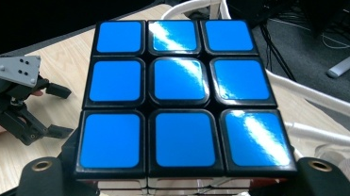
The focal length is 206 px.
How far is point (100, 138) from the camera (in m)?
0.065
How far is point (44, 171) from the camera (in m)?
0.066
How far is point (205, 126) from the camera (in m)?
0.067
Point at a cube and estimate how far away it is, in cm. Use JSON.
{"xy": [177, 99], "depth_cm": 7.2}
